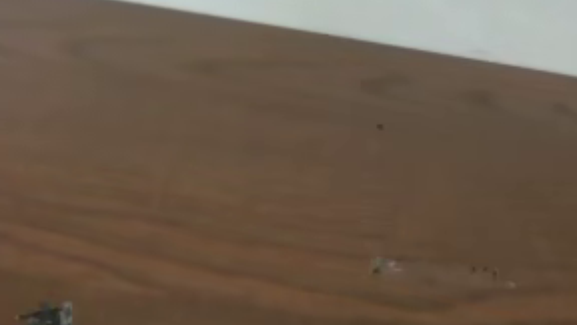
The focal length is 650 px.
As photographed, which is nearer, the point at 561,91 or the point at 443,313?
the point at 443,313

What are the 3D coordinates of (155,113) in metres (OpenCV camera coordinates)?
(-0.090, -0.035, 0.470)

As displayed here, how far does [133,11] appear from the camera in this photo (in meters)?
0.609

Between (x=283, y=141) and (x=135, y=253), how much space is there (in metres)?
0.140

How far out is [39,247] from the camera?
353 millimetres

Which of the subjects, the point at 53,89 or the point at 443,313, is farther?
the point at 53,89

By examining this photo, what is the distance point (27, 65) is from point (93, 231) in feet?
0.657

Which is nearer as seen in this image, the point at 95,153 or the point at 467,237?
the point at 467,237

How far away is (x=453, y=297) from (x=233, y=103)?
0.228m

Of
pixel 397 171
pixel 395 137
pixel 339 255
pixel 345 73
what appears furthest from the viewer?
pixel 345 73

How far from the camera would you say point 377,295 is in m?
0.341

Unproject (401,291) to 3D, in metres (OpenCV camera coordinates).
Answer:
(0.061, 0.069, 0.345)

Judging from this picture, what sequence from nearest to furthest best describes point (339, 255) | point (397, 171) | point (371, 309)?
point (371, 309) → point (339, 255) → point (397, 171)

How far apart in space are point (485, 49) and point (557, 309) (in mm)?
313

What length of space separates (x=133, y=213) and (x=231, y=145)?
0.295 ft

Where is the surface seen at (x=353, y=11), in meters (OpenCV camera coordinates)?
(0.061, -0.139, 0.591)

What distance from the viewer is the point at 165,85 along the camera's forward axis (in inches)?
19.84

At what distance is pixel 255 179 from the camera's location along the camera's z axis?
41.8 centimetres

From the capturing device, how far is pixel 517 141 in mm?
486

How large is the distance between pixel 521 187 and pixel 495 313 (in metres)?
0.128

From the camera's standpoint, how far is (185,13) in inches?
24.38

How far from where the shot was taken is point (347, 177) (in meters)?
0.428

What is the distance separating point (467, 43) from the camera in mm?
590
